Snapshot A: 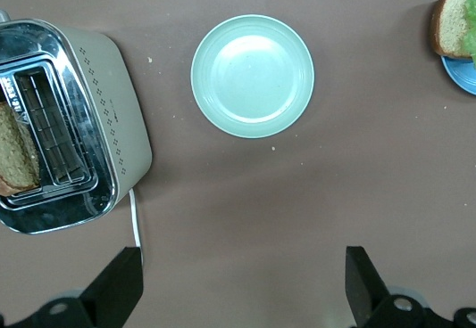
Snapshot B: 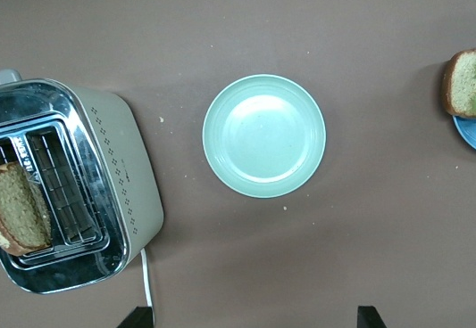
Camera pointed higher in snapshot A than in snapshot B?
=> No.
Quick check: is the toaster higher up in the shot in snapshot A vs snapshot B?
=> Yes.
